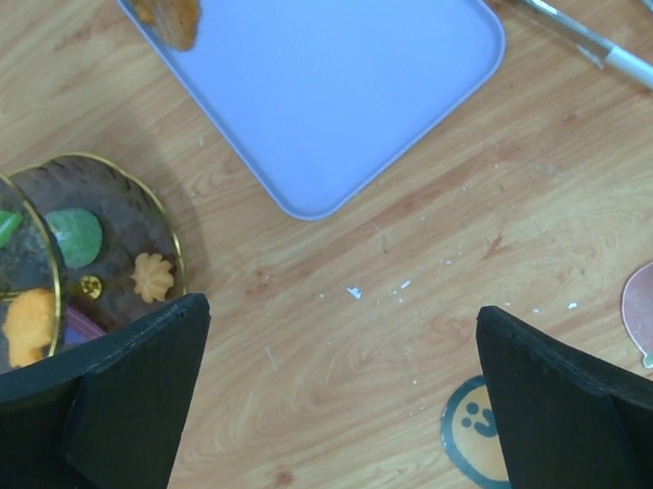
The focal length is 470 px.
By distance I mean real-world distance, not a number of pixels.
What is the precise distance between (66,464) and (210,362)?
0.35 metres

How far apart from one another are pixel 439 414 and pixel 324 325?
117mm

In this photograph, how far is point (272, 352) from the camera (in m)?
0.40

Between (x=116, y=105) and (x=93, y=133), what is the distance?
0.04 meters

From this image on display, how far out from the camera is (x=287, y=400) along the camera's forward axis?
398 mm

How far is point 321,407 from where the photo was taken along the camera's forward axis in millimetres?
390

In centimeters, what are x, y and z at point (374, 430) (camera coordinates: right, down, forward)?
(3.9, 15.2, 37.8)

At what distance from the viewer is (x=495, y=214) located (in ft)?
1.17

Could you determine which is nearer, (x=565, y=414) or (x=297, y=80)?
(x=565, y=414)

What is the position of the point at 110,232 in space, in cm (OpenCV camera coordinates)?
(-19.9, -1.1, 43.8)

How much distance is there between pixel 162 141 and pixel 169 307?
1.112 feet

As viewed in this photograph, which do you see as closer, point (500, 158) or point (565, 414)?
point (565, 414)

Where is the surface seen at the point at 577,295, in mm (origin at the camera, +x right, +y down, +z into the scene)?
(188, 38, 339)

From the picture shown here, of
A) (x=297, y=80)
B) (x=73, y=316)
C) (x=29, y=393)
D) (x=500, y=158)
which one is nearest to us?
(x=29, y=393)

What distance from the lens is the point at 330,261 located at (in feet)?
1.28

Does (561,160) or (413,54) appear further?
(413,54)

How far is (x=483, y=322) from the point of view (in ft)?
0.46

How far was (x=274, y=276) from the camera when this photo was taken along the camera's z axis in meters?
0.40

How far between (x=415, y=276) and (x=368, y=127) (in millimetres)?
126

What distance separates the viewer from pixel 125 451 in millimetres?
95

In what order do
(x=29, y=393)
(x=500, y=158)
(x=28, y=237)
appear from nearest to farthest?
1. (x=29, y=393)
2. (x=28, y=237)
3. (x=500, y=158)

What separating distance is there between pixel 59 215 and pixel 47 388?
0.41 meters

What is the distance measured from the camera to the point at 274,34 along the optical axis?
1.317ft
